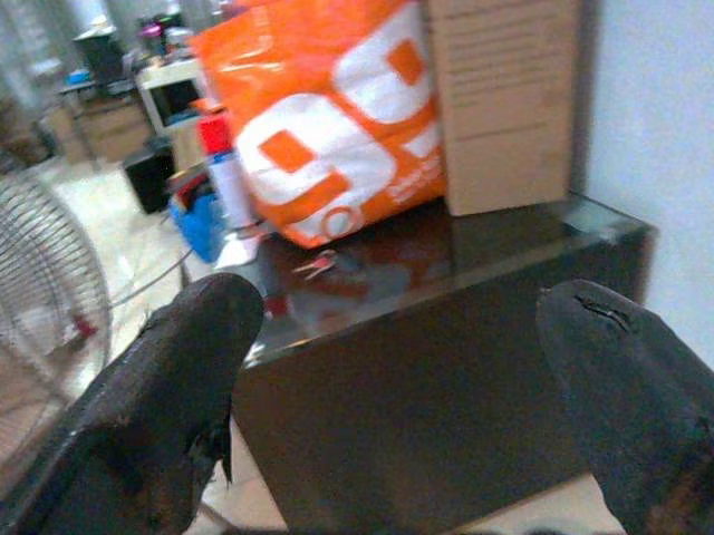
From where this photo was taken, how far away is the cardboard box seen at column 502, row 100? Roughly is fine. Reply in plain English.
55 cm or so.

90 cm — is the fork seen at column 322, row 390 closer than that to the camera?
I'd need a view that shows the fork, and this one doesn't.

